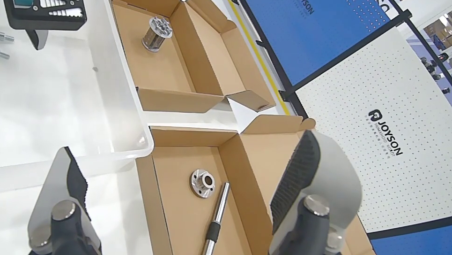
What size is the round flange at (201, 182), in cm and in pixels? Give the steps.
True size ≈ 5.3 cm
Edge pixels: (192, 173), (212, 193)
Size in the image = √((212 - 192)² + (193 - 173)²) = 28 px
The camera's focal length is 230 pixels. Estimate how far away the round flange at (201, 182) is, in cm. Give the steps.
Depth = focal length · true size / size in the image = 230 · 5.3 / 28 = 43.5 cm
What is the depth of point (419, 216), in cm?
145.9
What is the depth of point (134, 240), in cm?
31.1
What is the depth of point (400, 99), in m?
1.619
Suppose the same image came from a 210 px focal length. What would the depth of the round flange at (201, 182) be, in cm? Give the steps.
Depth = focal length · true size / size in the image = 210 · 5.3 / 28 = 39.8 cm
